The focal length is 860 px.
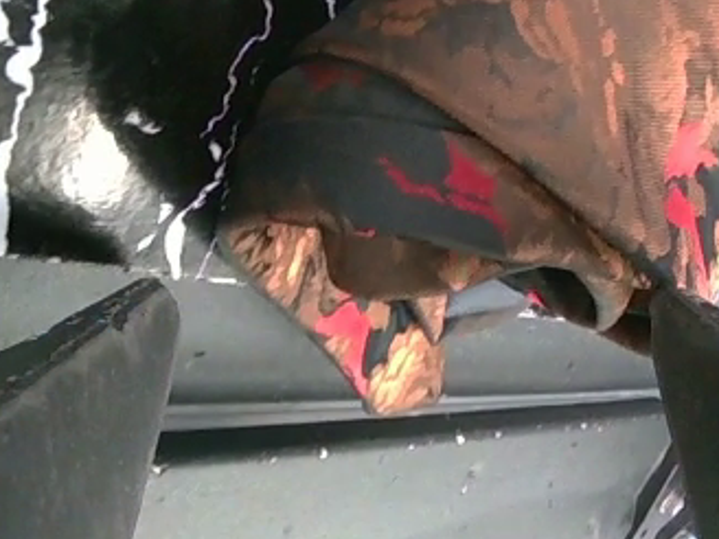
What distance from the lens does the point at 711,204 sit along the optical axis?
152 mm

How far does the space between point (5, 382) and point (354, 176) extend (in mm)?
53

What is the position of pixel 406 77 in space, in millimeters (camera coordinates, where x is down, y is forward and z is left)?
(-28, 124, -7)

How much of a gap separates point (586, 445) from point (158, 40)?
26.7 centimetres

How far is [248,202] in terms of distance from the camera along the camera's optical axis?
13.8 cm

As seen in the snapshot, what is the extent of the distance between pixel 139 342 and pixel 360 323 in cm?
7.1

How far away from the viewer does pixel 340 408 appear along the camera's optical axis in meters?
0.237

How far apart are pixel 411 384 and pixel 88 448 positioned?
0.381 feet

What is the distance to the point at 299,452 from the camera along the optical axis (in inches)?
8.61

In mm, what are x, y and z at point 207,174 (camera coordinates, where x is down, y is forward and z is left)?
(-17, 156, 27)

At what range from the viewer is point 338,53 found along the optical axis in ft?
0.429

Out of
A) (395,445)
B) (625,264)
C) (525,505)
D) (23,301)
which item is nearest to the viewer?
(625,264)

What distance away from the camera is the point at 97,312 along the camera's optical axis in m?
0.133

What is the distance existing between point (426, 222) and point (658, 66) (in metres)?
0.049

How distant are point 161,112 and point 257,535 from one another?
0.397ft

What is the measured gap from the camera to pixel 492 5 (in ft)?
0.417

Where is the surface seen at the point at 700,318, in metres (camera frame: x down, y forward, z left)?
(0.008, 0.128, -0.052)

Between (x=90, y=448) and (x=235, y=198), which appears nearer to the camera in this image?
(x=90, y=448)

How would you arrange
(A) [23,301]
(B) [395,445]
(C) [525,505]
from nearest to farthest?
(A) [23,301], (B) [395,445], (C) [525,505]

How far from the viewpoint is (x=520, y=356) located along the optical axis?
0.291 m

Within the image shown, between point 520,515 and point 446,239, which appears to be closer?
point 446,239

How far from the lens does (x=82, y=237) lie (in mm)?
147
